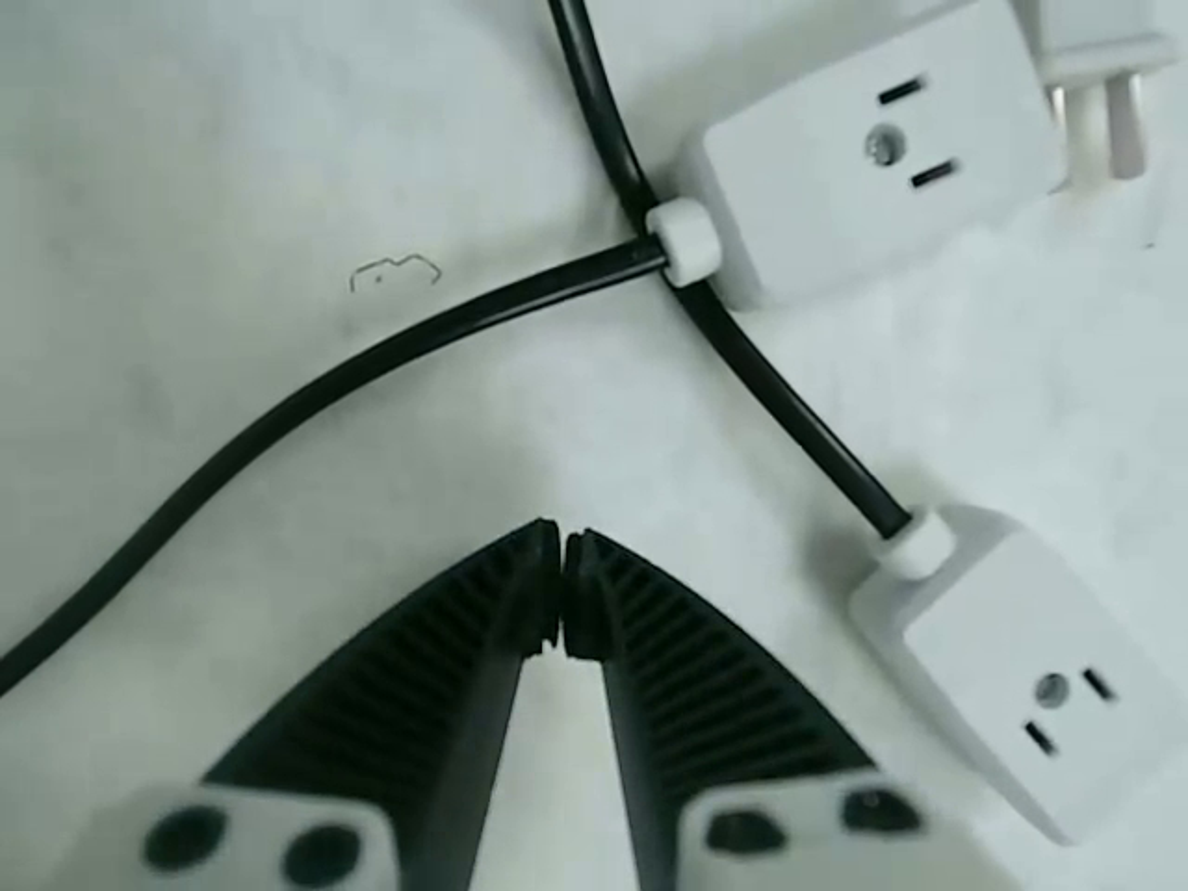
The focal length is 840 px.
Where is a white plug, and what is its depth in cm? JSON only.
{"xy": [1008, 650], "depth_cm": 12.7}
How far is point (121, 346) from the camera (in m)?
0.132
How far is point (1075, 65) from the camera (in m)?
0.124
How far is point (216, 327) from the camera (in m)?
0.132
